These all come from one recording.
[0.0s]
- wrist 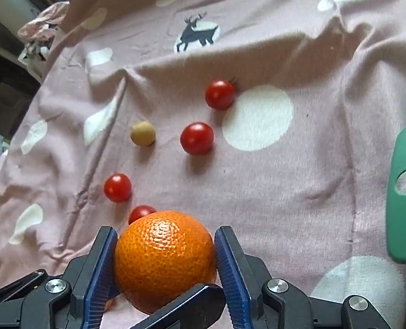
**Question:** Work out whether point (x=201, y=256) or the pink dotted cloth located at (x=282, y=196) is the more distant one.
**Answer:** pink dotted cloth located at (x=282, y=196)

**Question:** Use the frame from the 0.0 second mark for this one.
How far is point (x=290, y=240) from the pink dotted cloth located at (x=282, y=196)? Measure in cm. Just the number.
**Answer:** 3.5

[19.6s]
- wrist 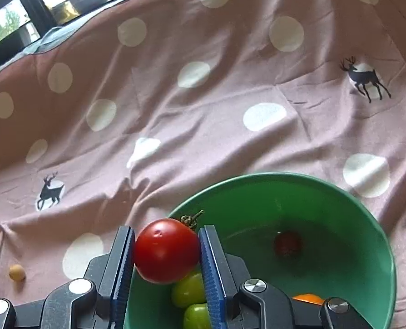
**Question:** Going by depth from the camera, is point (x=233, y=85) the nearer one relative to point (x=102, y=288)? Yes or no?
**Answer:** No.

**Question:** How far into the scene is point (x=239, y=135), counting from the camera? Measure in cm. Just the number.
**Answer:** 40.1

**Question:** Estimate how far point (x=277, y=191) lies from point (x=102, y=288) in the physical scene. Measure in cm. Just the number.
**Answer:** 20.1

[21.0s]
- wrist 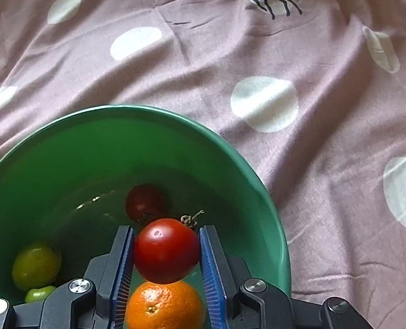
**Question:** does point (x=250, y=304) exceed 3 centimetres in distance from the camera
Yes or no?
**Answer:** Yes.

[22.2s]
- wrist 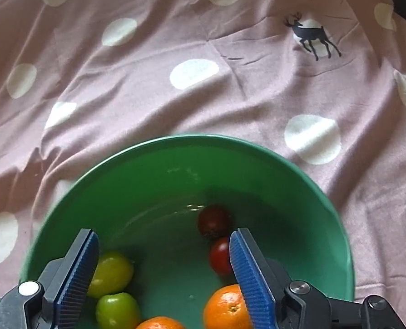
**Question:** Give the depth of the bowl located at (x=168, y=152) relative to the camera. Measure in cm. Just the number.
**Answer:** 20.6

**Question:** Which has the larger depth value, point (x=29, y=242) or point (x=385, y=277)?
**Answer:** point (x=29, y=242)

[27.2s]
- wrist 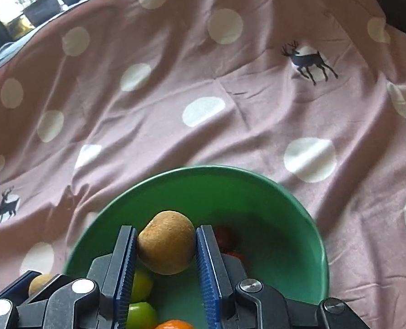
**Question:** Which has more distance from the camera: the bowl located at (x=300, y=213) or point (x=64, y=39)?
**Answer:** point (x=64, y=39)

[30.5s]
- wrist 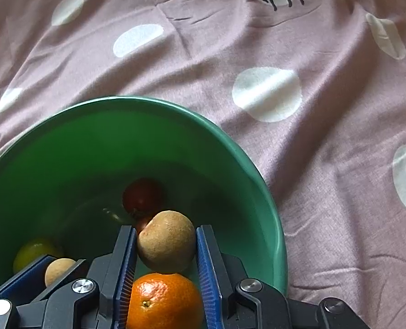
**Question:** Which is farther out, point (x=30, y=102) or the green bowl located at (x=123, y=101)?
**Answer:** point (x=30, y=102)

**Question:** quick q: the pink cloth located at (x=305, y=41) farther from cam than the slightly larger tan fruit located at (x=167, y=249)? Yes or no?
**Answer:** Yes.

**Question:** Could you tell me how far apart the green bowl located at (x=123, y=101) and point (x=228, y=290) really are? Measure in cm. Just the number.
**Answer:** 12.0

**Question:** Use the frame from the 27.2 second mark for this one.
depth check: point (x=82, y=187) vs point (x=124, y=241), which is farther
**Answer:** point (x=82, y=187)

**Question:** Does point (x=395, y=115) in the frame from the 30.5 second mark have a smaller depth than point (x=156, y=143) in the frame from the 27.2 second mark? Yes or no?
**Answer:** Yes.

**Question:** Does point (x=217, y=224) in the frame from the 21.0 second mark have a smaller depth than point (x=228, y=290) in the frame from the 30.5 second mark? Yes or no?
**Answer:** No.

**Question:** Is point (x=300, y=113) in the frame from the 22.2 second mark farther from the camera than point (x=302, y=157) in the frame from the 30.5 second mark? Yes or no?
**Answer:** Yes.

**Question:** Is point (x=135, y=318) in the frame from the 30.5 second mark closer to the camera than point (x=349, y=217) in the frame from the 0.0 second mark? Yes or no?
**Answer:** Yes.

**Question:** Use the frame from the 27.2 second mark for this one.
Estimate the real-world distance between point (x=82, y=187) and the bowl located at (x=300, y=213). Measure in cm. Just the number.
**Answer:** 27.1

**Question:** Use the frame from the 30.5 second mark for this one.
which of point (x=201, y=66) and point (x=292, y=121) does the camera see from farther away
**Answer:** point (x=201, y=66)

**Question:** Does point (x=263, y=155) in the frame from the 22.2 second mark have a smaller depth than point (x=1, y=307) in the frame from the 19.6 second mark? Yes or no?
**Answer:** No.

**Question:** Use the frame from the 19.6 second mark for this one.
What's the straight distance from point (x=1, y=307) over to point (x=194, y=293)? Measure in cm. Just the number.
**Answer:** 19.9

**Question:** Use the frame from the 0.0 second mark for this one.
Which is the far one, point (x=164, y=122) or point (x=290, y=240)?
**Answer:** point (x=164, y=122)

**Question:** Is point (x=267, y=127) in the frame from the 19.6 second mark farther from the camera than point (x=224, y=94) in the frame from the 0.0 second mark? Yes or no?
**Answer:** Yes.

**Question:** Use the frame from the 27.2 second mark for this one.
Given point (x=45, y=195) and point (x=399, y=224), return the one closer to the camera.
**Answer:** point (x=399, y=224)

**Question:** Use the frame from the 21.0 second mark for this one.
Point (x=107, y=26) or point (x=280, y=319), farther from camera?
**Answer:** point (x=107, y=26)

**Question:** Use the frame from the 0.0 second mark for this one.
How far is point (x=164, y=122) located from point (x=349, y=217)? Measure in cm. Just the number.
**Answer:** 21.0

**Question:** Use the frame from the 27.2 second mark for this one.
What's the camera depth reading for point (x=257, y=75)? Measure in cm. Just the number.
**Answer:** 44.3

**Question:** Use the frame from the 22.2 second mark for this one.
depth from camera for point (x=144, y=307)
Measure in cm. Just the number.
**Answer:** 20.2

